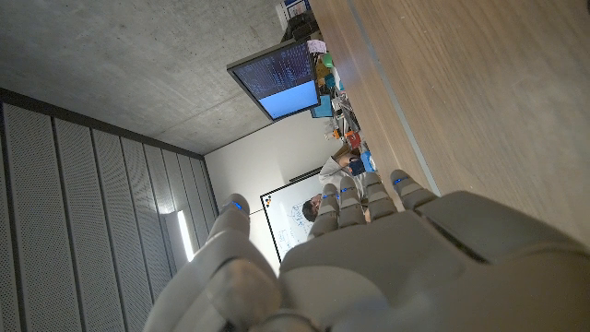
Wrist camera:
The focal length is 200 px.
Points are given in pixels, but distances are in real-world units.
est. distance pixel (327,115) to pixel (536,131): 6.1 ft.
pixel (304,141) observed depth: 8.2 ft.
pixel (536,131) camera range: 0.5 ft.
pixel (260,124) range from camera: 8.1 ft.
